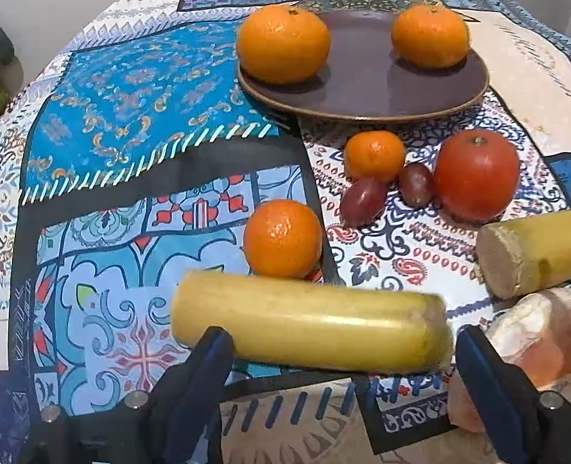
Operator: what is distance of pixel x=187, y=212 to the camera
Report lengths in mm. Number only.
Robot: 186
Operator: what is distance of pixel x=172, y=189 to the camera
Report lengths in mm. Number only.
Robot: 195
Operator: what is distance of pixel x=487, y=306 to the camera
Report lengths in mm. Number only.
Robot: 135
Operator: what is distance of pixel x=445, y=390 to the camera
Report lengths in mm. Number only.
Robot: 116
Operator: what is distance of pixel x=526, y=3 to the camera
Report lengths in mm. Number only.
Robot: 1177
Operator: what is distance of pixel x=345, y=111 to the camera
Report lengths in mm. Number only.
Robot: 205
